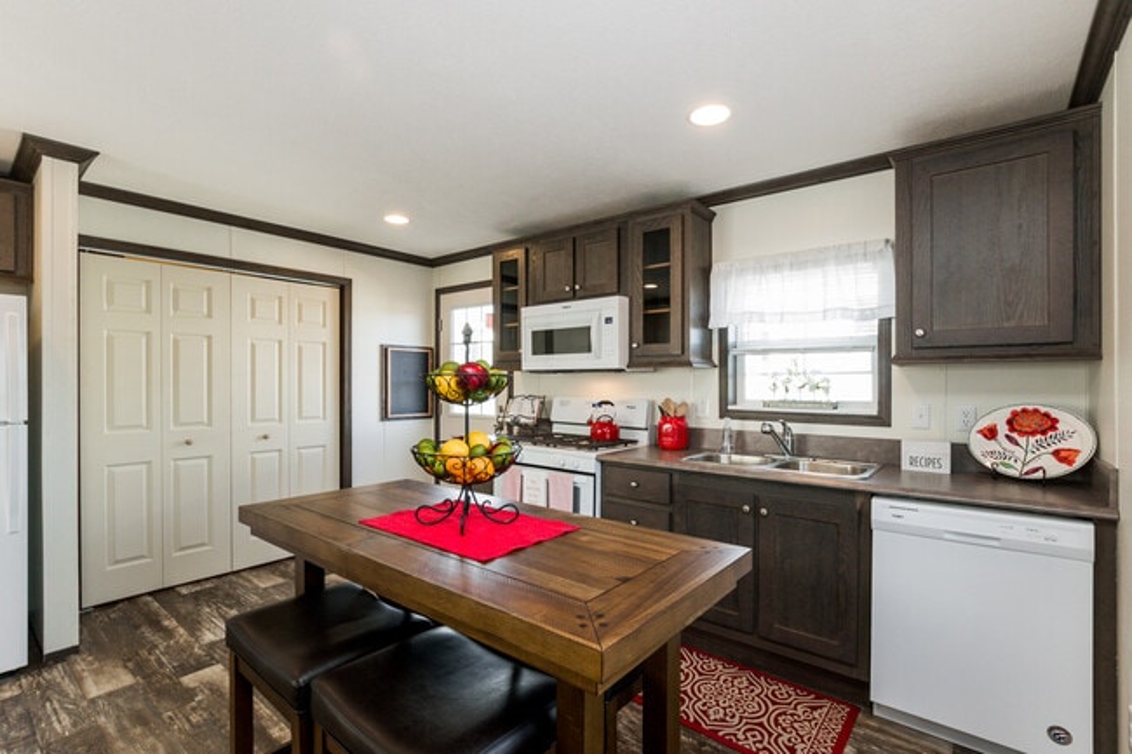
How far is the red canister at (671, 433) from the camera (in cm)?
332.0
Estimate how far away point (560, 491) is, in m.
3.21
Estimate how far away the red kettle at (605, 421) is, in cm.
355.5
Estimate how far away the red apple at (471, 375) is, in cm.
158.0
